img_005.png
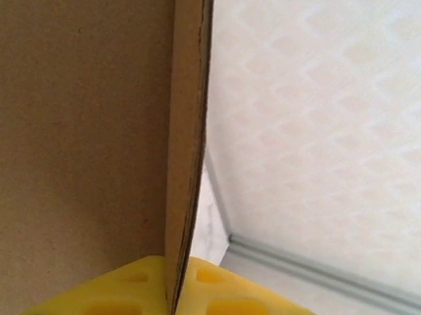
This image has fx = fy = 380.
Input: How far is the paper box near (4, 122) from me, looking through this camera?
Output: The camera is 11 cm from the paper box near (4, 122).
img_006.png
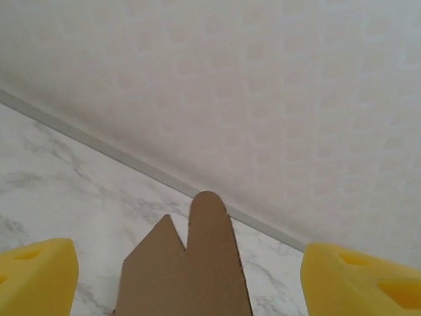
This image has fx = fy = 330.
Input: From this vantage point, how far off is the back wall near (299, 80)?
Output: The back wall near (299, 80) sits about 45 cm away.
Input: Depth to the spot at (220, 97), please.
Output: The camera is 48 cm from the spot at (220, 97).
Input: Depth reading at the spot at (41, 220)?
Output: Close to 41 cm.
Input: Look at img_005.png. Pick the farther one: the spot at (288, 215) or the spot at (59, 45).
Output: The spot at (288, 215), by depth.
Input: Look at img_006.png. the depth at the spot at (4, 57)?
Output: Its depth is about 47 cm.
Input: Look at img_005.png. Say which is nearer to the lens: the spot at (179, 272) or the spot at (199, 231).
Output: It looks like the spot at (179, 272) is nearer.
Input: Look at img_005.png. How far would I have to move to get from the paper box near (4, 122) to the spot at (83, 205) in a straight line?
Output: About 3 cm.
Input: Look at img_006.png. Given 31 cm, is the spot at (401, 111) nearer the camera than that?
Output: no
